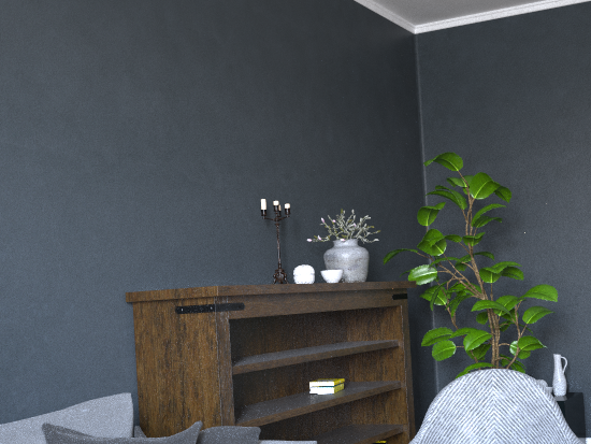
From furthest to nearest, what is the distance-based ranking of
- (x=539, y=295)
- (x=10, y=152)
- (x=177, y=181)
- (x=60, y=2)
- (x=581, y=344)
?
(x=581, y=344) > (x=539, y=295) > (x=177, y=181) > (x=60, y=2) > (x=10, y=152)

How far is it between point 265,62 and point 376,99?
4.36ft

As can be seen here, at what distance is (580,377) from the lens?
612 cm

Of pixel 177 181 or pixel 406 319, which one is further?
pixel 406 319

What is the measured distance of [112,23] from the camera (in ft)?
13.3

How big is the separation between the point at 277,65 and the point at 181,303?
1807 millimetres

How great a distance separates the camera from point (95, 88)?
154 inches

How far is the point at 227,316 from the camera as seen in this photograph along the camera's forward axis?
3.79m

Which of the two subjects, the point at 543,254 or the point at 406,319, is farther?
the point at 543,254

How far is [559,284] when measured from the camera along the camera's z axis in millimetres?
6227

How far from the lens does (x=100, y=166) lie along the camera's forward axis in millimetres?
3888

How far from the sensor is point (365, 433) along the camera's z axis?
16.3 ft

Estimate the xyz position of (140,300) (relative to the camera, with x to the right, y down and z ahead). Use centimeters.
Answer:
(-62, 32, 386)

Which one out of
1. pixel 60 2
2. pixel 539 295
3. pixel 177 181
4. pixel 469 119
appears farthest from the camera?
pixel 469 119

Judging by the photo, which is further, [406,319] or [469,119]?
[469,119]

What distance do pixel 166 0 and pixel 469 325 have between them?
10.7 feet

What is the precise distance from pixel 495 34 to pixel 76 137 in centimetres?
366

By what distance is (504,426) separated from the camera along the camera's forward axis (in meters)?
3.21

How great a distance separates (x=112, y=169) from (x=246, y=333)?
110 cm

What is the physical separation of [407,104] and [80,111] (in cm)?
326

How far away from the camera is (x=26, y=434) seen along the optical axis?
9.79 feet

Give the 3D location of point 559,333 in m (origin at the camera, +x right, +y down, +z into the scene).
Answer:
(1.76, 0.74, 6.21)

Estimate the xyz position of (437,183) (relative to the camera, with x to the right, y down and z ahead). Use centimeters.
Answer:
(101, -27, 671)
